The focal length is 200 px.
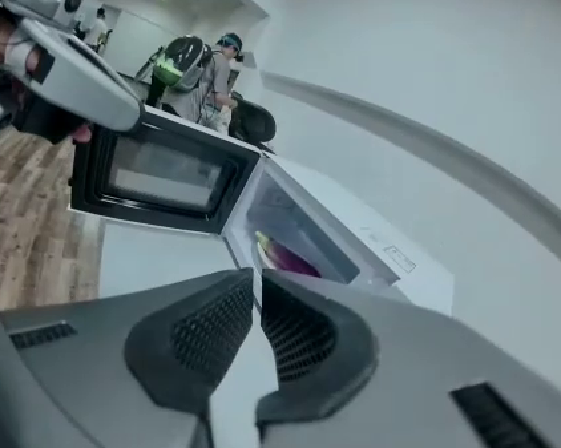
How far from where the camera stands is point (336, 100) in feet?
4.720

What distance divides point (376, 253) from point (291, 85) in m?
2.089

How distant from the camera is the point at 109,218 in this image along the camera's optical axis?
1.123 ft

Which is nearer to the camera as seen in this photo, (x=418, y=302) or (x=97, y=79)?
(x=97, y=79)

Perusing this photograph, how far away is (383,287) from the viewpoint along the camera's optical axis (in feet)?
0.791

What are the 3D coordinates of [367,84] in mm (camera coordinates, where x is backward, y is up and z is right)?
(-1135, 938, 645)

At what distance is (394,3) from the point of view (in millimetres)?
842

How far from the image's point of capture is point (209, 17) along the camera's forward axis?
259.8 centimetres

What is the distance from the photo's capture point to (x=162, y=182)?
0.362m

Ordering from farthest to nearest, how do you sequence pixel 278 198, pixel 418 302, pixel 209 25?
pixel 209 25
pixel 278 198
pixel 418 302

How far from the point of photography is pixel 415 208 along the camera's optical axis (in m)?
1.133

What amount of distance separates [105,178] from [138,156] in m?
0.083

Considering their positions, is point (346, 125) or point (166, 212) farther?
point (346, 125)

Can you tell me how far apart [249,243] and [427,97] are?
4.209ft

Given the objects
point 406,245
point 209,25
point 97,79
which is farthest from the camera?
point 209,25

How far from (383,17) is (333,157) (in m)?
1.204

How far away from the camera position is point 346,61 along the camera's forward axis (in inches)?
47.74

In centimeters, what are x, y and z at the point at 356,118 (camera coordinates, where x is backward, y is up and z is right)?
(-134.4, 76.7, 60.3)

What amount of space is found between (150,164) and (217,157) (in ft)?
0.435

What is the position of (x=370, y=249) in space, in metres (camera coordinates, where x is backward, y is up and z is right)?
(-0.259, -0.036, 0.116)

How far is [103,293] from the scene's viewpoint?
257mm

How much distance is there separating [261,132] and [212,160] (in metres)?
0.501
